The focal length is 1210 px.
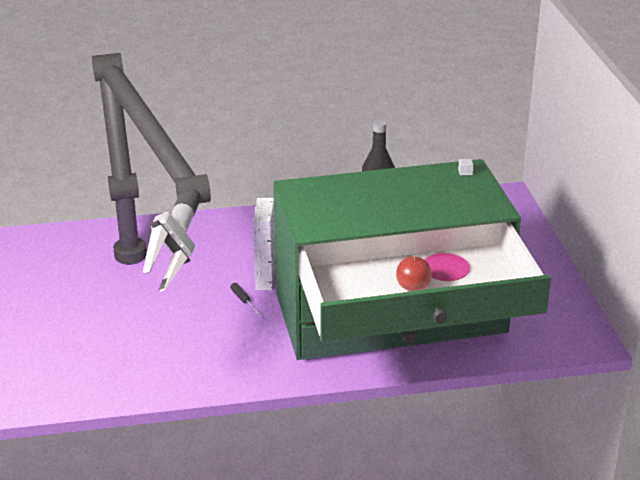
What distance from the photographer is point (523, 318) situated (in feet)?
8.507

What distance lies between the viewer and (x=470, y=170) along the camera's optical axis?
252.9 centimetres

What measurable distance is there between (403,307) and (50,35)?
3.766m

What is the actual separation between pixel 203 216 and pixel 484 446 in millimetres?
997

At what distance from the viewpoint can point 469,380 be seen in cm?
243.4

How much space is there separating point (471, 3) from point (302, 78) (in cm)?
116.0

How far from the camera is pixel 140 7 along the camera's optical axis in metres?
5.822

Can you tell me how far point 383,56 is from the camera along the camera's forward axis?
534.7cm

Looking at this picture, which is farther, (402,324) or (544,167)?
(544,167)

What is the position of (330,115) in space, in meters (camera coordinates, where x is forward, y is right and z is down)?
(4.873, 0.042, -0.500)

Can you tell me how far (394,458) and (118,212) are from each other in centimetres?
104.1

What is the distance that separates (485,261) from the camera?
242.7 cm

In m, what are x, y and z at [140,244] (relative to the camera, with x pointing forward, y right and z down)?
(2.773, -0.410, 0.010)

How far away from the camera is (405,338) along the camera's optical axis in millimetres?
2450

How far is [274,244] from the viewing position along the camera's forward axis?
8.884 ft

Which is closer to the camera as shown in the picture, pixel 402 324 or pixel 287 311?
pixel 402 324

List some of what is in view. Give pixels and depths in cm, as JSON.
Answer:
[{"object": "screwdriver", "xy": [241, 294], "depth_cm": 263.5}]
